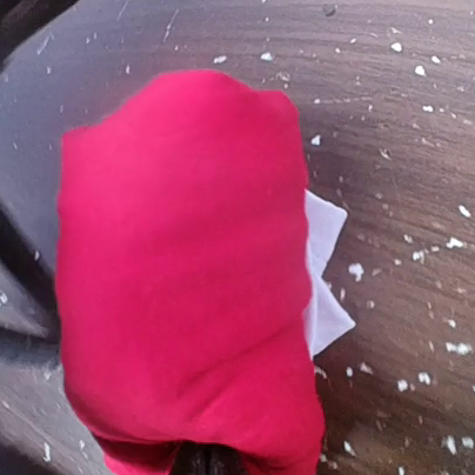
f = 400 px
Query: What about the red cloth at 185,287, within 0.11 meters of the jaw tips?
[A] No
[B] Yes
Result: B
